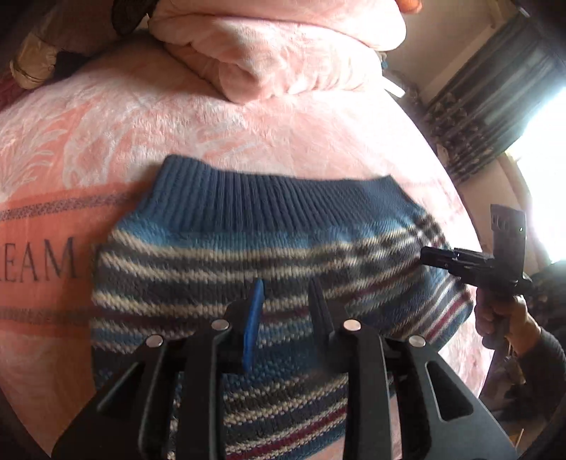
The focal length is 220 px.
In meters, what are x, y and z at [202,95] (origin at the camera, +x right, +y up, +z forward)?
(-0.121, 0.205, 0.260)

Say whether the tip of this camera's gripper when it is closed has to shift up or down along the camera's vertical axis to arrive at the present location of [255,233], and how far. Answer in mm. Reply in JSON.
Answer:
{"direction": "up", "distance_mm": 34}

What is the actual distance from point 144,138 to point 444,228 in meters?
0.600

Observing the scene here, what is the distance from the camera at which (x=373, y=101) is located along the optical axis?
1.874 ft

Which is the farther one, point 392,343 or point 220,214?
point 220,214

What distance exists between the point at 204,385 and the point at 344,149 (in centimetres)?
37.9

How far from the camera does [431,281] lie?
25.1 cm

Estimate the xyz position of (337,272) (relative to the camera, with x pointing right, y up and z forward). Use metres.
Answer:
(0.048, -0.036, 0.191)

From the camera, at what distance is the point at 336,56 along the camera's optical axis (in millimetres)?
300

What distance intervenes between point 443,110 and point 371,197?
252.1 cm

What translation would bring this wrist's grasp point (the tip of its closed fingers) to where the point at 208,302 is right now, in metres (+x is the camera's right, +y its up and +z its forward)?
(-0.053, -0.014, 0.012)

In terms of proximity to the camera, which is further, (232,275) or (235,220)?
(235,220)

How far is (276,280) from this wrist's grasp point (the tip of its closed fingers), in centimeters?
3.8

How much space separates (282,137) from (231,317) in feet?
0.895

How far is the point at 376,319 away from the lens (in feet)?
0.608

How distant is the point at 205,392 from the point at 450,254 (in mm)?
318

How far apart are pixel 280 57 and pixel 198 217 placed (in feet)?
0.831

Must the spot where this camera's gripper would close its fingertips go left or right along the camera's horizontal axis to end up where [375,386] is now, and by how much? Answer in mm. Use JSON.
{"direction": "right", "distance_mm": 26}

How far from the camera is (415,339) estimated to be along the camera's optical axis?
0.065 metres

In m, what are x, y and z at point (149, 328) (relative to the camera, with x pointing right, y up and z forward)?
(-0.089, -0.063, 0.113)

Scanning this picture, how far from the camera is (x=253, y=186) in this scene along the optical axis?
0.220m

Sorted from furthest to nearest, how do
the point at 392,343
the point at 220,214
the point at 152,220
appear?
the point at 220,214
the point at 152,220
the point at 392,343

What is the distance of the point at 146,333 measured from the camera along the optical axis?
0.111 m

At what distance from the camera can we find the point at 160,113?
221mm

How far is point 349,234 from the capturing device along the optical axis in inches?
8.82

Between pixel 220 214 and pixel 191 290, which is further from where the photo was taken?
pixel 220 214

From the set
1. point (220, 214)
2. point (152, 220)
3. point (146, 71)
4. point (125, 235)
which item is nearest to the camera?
point (125, 235)
